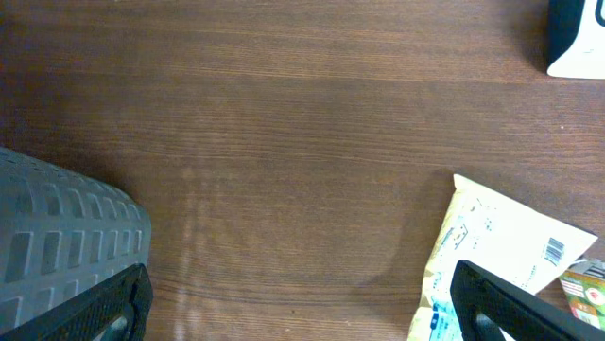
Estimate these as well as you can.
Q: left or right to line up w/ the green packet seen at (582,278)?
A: right
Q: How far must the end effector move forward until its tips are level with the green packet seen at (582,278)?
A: around 15.8 cm
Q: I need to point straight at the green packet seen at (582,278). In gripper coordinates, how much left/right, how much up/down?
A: right 28.2 cm, down 16.0 cm
